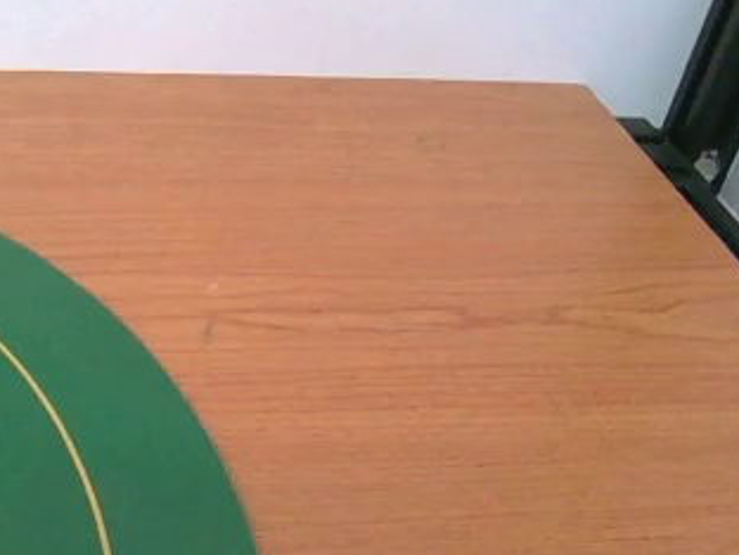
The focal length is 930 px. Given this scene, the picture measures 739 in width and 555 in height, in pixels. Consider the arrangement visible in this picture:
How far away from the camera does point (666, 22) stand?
505mm

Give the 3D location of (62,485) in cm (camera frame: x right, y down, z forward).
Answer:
(-8.1, 5.4, 23.3)

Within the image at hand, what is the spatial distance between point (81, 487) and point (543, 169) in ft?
0.88

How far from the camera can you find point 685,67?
1.718 ft

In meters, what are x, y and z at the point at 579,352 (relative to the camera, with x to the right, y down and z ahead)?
(0.068, 0.026, 0.321)

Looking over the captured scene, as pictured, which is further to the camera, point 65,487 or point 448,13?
point 448,13

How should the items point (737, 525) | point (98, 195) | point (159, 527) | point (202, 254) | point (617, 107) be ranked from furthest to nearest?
point (617, 107) > point (98, 195) > point (202, 254) > point (737, 525) > point (159, 527)

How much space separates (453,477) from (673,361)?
104 mm

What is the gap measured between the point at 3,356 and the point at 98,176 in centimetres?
11.9

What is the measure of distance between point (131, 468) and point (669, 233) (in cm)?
25.0

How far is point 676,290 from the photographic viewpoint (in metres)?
0.36

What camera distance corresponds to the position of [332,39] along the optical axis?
47.0cm

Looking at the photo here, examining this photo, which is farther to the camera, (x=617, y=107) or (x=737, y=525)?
(x=617, y=107)

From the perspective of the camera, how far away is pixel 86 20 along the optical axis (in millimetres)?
436

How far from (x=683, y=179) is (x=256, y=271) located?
0.884 ft

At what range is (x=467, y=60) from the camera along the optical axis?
494mm

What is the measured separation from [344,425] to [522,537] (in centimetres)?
5.9

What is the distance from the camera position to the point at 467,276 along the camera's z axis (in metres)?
0.35

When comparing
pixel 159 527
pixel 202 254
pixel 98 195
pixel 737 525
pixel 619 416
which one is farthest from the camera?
pixel 98 195

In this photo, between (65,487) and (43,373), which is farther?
(43,373)

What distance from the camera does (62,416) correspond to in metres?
0.25

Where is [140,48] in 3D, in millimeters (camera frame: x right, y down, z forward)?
(-111, -110, 450)

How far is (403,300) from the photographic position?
33.1 cm
